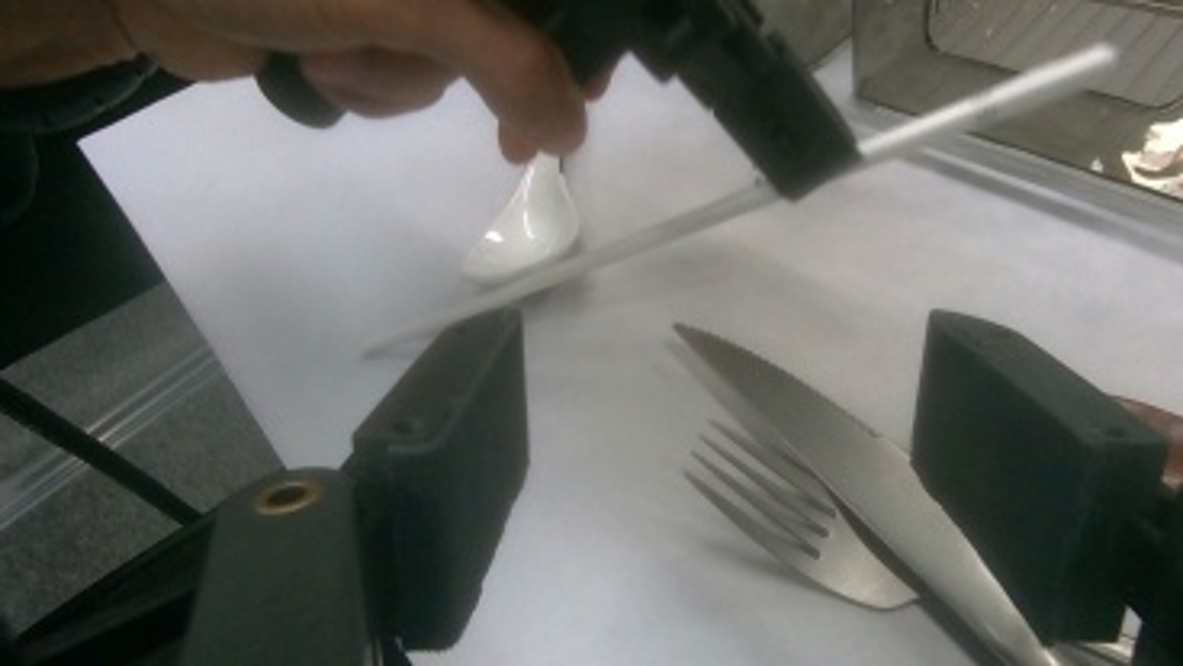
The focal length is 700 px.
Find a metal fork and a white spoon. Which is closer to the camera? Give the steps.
Metal fork: pixel (802, 532), depth: about 17.6 cm
White spoon: pixel (528, 236), depth: about 26.5 cm
Compare the depths: 17.6 < 26.5
Answer: metal fork
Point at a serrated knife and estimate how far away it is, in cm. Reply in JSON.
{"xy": [789, 413], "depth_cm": 19.4}
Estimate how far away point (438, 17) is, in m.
0.15
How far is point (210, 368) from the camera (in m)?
1.20
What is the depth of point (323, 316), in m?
0.27
